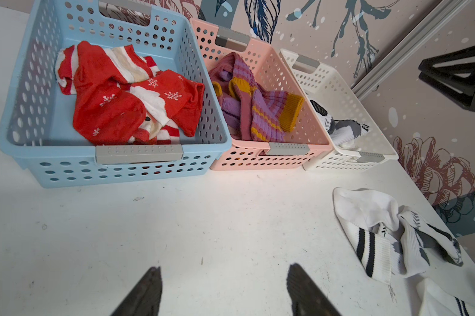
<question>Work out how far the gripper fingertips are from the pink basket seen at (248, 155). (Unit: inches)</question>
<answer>8.6</answer>
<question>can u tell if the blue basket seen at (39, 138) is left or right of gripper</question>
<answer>left</answer>
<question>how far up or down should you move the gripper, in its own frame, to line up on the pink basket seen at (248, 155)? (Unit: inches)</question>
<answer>down: 1.8</answer>
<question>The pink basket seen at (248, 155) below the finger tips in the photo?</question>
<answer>no</answer>
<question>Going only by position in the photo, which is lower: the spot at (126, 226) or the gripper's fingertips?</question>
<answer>the gripper's fingertips</answer>
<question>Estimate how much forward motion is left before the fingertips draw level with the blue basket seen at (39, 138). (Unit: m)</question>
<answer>0.144</answer>
